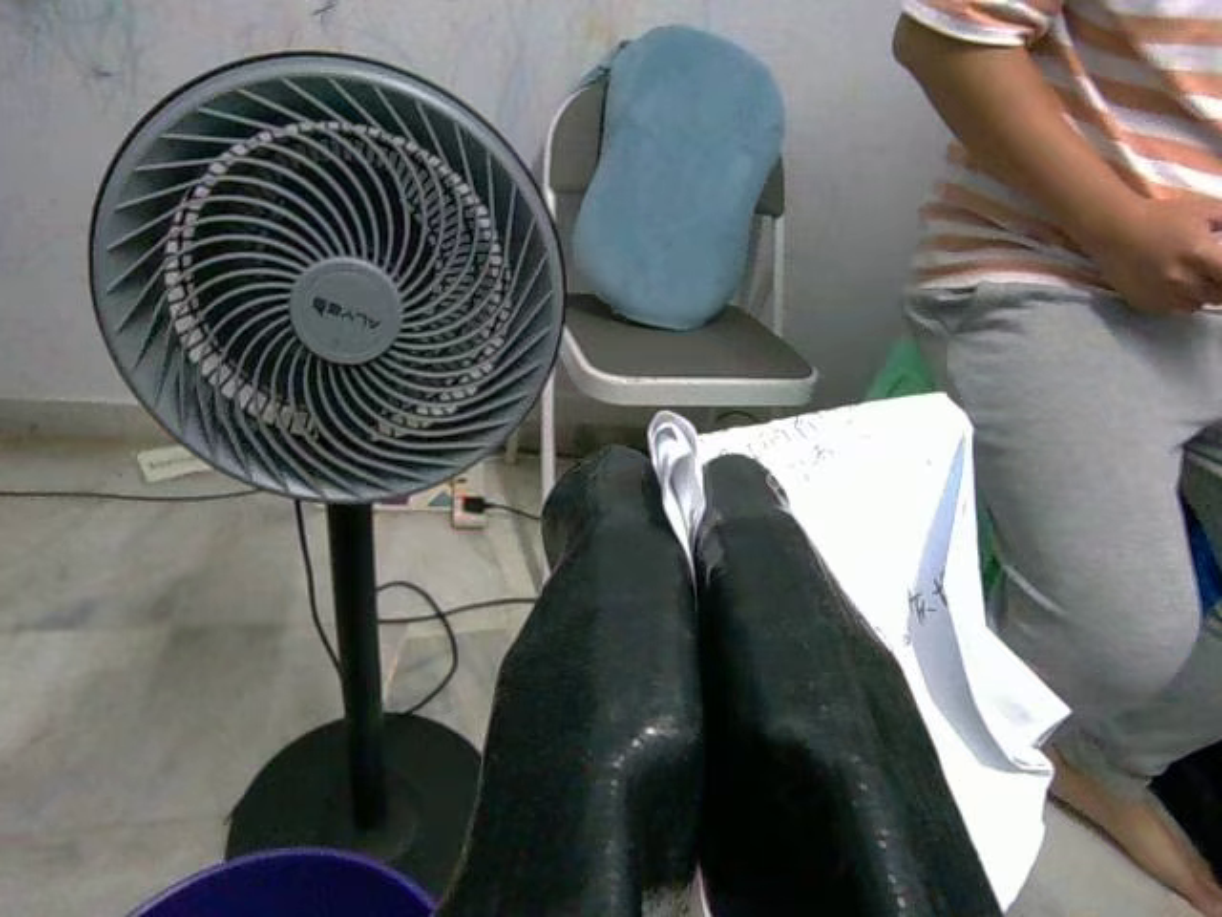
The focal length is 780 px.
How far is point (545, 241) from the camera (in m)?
0.46
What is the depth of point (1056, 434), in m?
0.69
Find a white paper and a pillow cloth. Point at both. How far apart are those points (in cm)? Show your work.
White paper: pixel (875, 476), depth ≈ 12.8 cm
Pillow cloth: pixel (694, 119), depth ≈ 117.6 cm
Offset across the image ≈ 51.8 cm
Depth offset = 117.6 - 12.8 = 104.8 cm
Distance = √(offset across the image² + depth offset²) = √(51.8² + 104.8²) = 116.9 cm
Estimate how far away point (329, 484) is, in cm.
48.7
